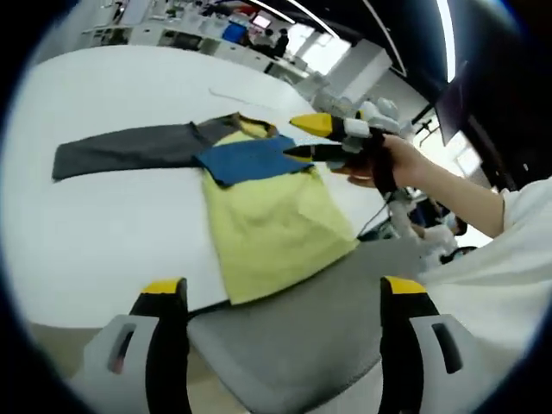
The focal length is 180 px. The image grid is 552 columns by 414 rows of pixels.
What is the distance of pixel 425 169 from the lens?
0.207 metres

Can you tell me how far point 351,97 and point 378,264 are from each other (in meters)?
4.595

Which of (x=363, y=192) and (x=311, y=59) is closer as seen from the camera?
(x=363, y=192)

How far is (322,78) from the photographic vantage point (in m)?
2.111

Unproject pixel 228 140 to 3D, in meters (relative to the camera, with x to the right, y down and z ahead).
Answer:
(-0.125, -0.144, 0.392)

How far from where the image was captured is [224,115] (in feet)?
1.494

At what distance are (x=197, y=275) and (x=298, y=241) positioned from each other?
0.193 m

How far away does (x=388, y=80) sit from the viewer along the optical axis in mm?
3547

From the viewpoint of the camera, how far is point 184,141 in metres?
0.309

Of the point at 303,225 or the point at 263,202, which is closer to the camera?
the point at 263,202

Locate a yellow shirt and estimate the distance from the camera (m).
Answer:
(268,224), 0.314 m

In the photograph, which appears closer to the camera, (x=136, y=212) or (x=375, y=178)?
(x=136, y=212)

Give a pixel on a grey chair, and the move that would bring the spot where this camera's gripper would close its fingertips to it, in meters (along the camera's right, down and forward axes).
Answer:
(301, 354), offset (0.029, 0.171, 0.075)

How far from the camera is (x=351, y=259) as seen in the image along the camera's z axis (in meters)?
0.396

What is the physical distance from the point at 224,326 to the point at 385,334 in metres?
0.194

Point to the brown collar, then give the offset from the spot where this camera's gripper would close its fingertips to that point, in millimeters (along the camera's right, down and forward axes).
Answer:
(250, 126), offset (-89, -265, 354)

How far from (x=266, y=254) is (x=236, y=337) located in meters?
0.136

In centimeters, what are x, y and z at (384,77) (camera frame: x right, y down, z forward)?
(279.8, -347.6, 359.7)

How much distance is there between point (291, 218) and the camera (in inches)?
14.01

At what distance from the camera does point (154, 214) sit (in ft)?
0.691

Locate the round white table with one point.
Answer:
[103,233]
